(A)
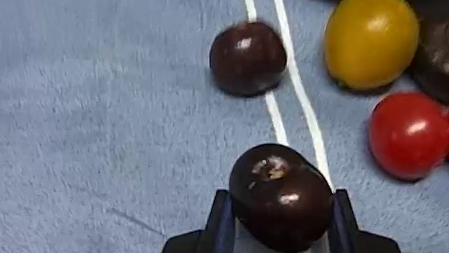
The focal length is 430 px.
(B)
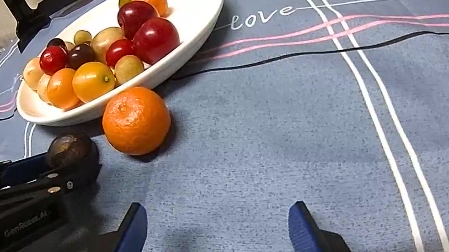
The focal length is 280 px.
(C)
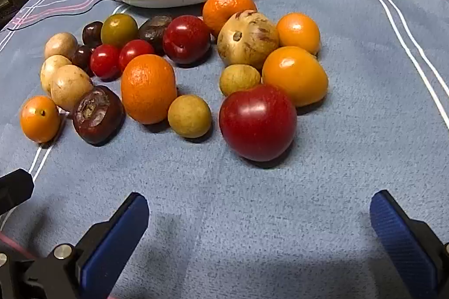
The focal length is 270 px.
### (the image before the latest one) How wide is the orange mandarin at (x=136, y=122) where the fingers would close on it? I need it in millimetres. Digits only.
44

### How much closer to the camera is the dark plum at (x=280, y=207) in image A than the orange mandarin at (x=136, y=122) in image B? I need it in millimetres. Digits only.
60

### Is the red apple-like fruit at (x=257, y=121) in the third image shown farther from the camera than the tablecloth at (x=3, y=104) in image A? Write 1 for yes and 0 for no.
0

